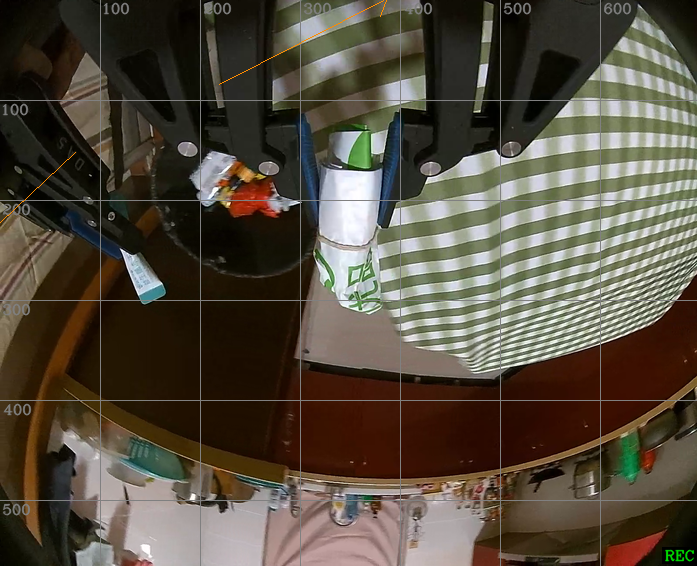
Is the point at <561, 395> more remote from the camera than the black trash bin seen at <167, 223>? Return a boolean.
True
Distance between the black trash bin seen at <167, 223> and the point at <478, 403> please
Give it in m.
1.99 m.
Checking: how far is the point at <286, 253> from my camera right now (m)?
0.33 m.
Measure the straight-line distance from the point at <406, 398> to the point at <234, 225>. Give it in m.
1.58 m.
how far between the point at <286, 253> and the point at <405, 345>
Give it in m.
1.25 m.
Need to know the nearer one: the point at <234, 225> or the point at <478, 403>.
The point at <234, 225>.
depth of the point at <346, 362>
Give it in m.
1.65 m.
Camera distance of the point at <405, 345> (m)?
1.45 m.
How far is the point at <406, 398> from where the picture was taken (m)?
1.59 m.
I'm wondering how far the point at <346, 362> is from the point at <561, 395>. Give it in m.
1.35 m.
